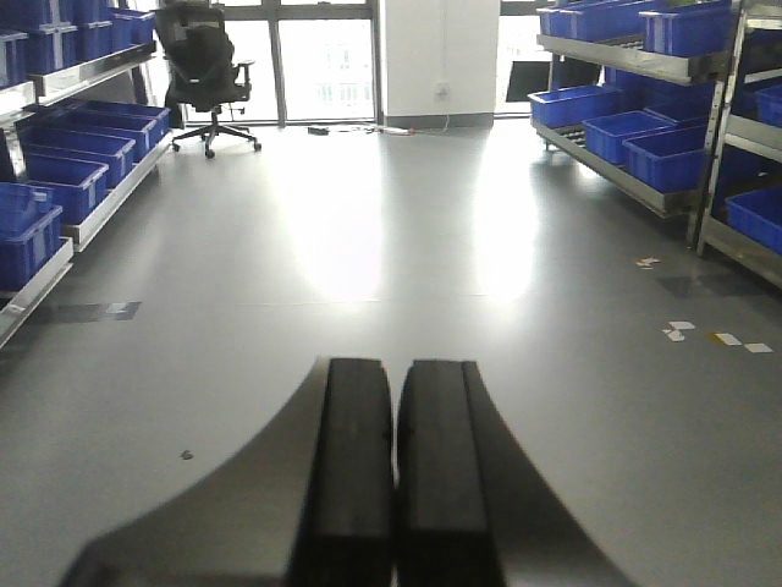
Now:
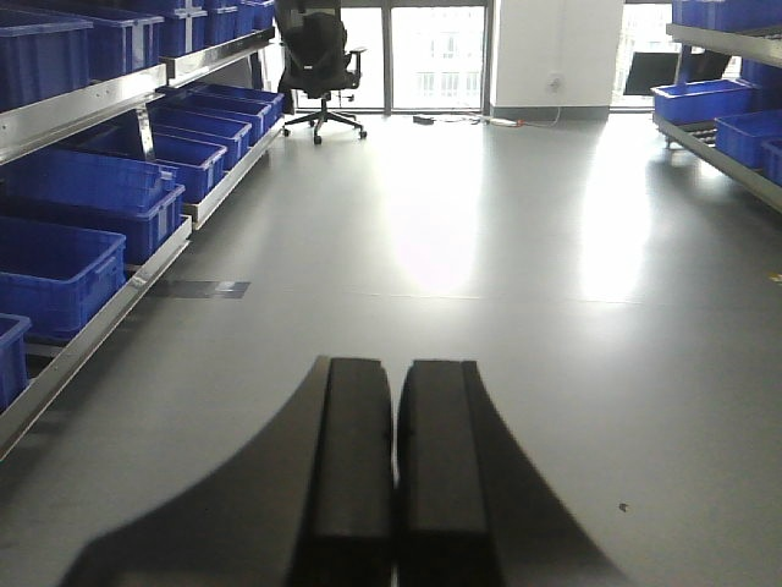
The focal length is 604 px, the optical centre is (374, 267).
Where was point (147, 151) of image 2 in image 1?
[18, 172]
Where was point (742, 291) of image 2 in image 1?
[616, 277]
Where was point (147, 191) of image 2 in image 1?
[19, 214]
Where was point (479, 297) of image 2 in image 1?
[380, 300]
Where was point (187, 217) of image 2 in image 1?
[67, 238]
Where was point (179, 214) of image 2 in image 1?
[57, 236]
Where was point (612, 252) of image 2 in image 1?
[501, 249]
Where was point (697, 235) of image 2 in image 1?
[575, 228]
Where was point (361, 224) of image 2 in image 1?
[259, 236]
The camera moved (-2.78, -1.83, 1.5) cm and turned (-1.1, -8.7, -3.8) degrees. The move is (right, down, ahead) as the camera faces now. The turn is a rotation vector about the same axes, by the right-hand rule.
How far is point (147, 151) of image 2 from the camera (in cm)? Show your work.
Match in image 1: (18, 172)
Lens distortion: small
Without the rotation = (18, 172) rotated by (1.1, 8.7, 3.8) degrees = (138, 148)
Shift in x = 138 - 147 = -9 px, too small to triangulate
Depth ≈ 215.2 cm
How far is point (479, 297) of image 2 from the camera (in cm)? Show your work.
Match in image 1: (380, 300)
Lens distortion: small
Without the rotation = (380, 300) rotated by (1.1, 8.7, 3.8) degrees = (471, 292)
Shift in x = 471 - 479 = -8 px, too small to triangulate
Depth ≈ 205.7 cm
